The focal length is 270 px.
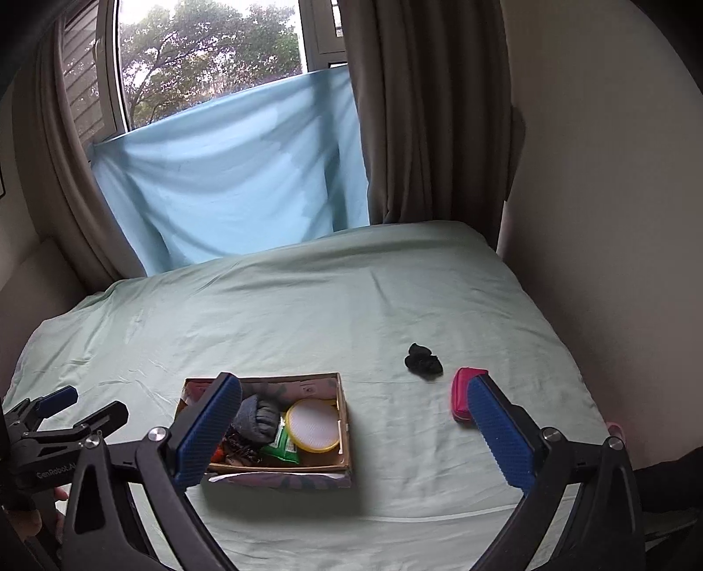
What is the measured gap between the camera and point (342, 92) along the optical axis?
0.777 meters

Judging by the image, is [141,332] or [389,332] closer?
[389,332]

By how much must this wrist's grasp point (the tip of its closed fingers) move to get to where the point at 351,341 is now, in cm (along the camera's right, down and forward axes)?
(0.0, 5.7, 47.3)

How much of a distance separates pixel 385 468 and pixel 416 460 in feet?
0.174

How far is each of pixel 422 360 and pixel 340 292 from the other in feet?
0.989

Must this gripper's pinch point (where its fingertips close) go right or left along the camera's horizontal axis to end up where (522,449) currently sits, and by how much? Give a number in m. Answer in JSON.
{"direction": "right", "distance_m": 0.053}

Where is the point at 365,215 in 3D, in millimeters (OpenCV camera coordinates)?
(61, -356, 1119)

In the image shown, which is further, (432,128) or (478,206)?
(478,206)

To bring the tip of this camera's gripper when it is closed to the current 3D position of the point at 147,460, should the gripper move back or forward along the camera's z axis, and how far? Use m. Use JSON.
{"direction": "back", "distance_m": 0.077}

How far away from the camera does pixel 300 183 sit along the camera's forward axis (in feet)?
3.251

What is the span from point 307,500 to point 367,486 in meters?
0.102

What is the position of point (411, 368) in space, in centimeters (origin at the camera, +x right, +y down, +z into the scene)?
(12.0, 13.9, 52.2)

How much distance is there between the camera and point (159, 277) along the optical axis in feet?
2.926

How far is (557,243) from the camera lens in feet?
2.083

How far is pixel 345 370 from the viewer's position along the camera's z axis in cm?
54.6

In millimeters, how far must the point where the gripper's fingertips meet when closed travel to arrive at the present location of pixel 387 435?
369

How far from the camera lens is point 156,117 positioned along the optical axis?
27.68 inches

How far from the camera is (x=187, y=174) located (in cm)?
86.9

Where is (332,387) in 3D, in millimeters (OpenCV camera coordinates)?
(-33, 155, 456)

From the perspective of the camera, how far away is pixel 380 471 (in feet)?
1.252

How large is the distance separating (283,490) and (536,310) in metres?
0.693

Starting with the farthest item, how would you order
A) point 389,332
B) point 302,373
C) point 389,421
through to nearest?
point 389,332 → point 302,373 → point 389,421

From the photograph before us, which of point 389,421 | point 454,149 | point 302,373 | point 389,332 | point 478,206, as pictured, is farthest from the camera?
point 478,206

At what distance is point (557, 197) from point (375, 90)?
2.043 feet

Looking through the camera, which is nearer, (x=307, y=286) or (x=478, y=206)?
(x=307, y=286)

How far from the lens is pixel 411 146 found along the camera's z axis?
2.422ft

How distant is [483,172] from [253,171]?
876 millimetres
